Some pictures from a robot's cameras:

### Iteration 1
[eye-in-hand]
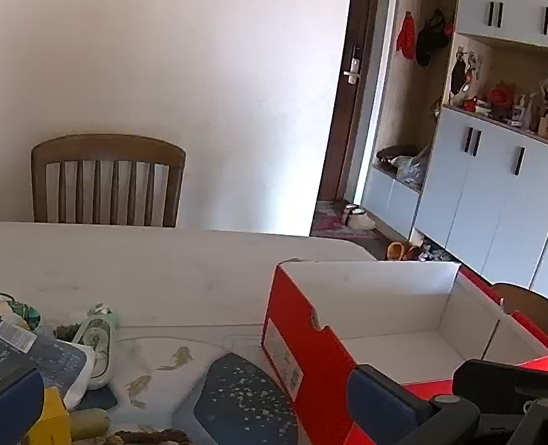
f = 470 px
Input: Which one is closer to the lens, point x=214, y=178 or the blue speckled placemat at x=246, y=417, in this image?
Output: the blue speckled placemat at x=246, y=417
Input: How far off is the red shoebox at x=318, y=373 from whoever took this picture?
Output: approximately 0.4 m

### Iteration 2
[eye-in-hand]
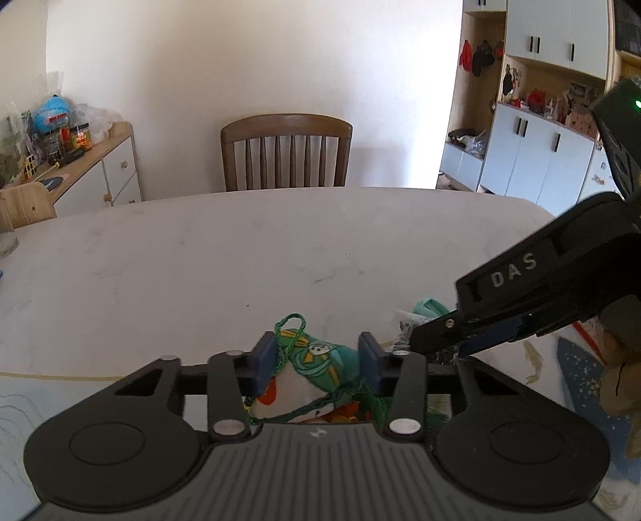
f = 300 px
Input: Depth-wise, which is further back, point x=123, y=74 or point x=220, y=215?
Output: point x=123, y=74
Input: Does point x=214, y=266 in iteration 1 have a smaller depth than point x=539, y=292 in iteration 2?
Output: no
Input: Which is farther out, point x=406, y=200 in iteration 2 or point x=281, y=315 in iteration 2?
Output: point x=406, y=200 in iteration 2
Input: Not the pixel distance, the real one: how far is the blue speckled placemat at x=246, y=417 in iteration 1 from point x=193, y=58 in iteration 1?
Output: approximately 1.2 m
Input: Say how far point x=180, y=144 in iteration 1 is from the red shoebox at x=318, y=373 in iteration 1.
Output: approximately 1.1 m
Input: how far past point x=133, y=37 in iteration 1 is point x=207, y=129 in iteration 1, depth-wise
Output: approximately 0.2 m
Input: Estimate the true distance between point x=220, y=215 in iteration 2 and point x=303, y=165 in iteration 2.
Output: approximately 0.7 m
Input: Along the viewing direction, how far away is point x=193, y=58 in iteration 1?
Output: approximately 1.3 m
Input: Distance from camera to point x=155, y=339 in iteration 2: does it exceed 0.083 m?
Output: yes
